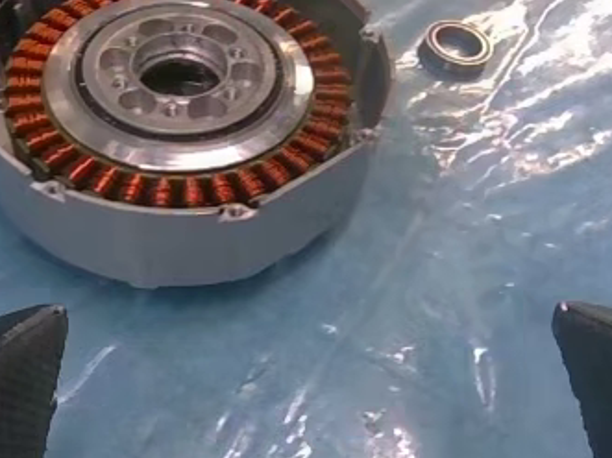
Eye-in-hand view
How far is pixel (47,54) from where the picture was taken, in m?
0.160 metres
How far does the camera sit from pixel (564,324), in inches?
4.1 inches
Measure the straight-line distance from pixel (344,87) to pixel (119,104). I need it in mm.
51 millimetres
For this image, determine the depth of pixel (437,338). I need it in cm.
15.9 centimetres
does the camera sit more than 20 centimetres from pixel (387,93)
No
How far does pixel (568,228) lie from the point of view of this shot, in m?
0.185 metres
